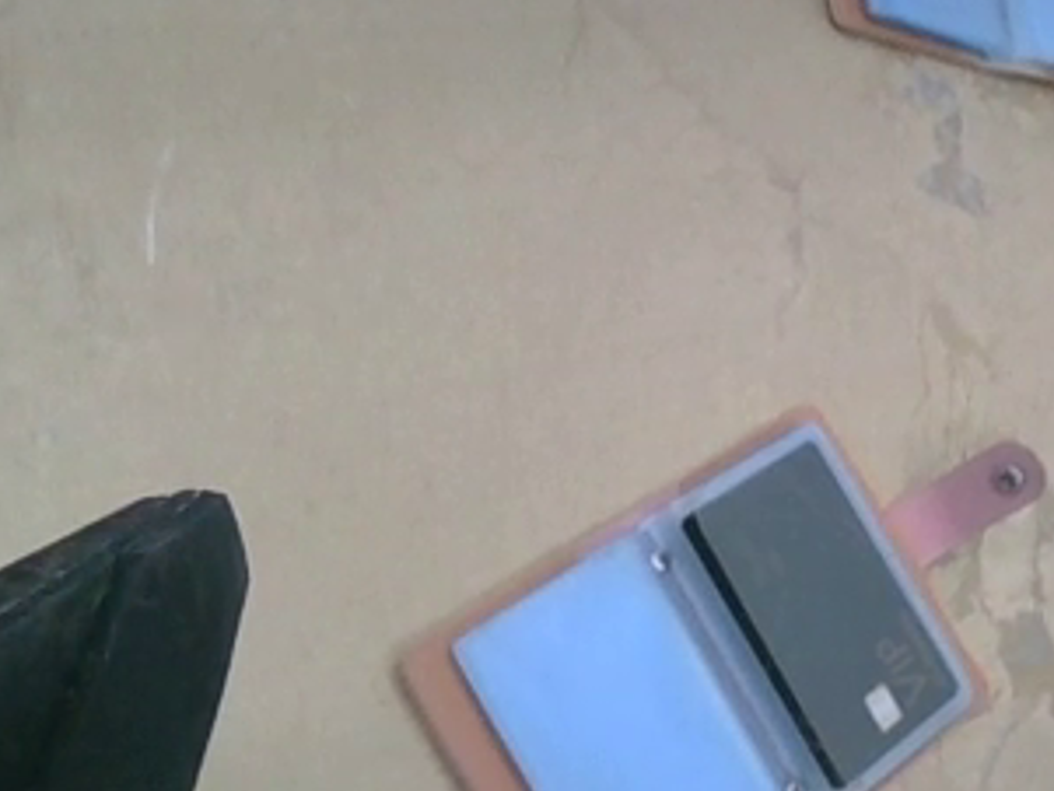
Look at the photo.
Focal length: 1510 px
Input: Suppose the planner mirrors the frame horizontally. Which side, right or left, holds the dark credit card seen at (824, 614)?
[a] right [b] left
Output: b
Input: Would the dark credit card seen at (824, 614) have to move rightward in the picture to reach its centre?
[a] yes [b] no
Output: b
